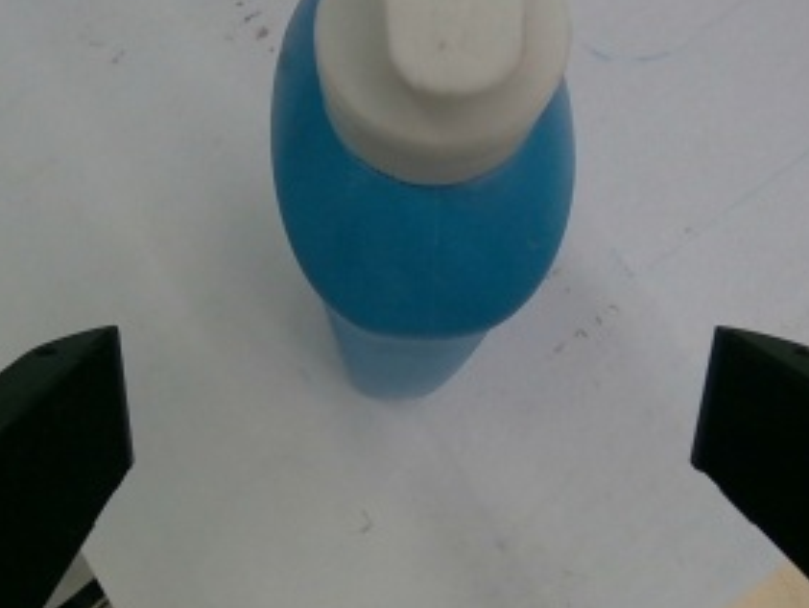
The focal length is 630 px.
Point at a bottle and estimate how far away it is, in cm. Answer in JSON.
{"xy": [424, 136], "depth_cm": 7.6}
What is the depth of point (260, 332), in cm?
26.5
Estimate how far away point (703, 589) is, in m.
0.242
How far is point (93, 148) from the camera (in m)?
0.281
